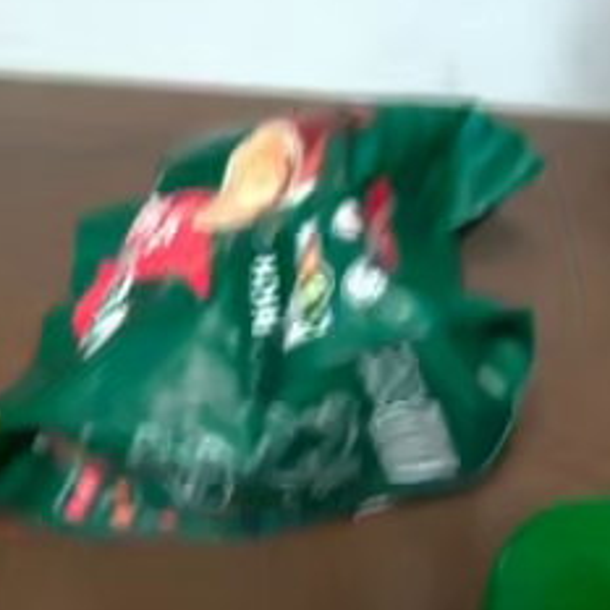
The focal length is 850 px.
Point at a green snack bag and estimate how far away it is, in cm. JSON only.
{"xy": [273, 325], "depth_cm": 27.7}
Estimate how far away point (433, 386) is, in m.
0.28
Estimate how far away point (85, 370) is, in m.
0.28
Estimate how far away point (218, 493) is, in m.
0.28
